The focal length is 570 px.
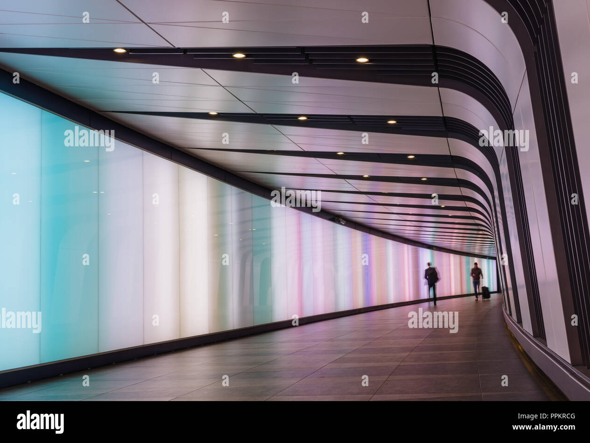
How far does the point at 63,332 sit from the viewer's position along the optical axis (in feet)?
31.7

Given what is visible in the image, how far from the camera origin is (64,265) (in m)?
9.83

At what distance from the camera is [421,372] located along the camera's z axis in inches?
328

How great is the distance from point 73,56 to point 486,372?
749cm

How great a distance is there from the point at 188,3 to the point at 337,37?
1.96m

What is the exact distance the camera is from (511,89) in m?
7.06

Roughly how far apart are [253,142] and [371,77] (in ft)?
16.5

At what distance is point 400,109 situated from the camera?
10.2 m

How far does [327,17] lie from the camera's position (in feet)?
22.1

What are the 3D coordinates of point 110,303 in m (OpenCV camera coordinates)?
(-3.57, 1.60, 10.98)

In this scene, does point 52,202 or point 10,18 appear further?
point 52,202

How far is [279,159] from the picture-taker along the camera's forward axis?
15.0 m

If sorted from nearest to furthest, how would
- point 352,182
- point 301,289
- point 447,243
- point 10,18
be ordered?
point 10,18, point 352,182, point 301,289, point 447,243

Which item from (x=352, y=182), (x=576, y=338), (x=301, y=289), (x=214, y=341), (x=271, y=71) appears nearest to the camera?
(x=576, y=338)

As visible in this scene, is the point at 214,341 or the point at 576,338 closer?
the point at 576,338

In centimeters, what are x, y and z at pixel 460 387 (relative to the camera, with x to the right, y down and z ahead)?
(204, 204, 697)

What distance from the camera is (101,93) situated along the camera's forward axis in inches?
391

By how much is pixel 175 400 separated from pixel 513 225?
6819 mm

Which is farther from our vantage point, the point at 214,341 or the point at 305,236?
the point at 305,236

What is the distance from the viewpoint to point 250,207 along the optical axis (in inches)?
707

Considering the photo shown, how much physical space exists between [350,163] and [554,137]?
9.83m

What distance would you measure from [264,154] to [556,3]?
10.6m

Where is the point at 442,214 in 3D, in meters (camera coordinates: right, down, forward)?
(6.84, -0.32, 26.27)
